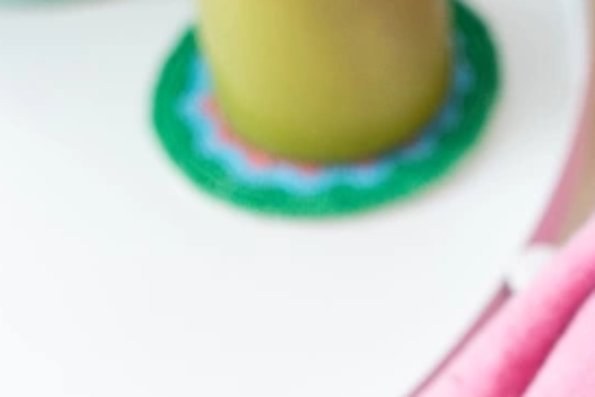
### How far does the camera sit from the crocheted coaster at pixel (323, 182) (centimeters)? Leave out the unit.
83.3

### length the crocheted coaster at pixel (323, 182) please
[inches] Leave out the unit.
3.4

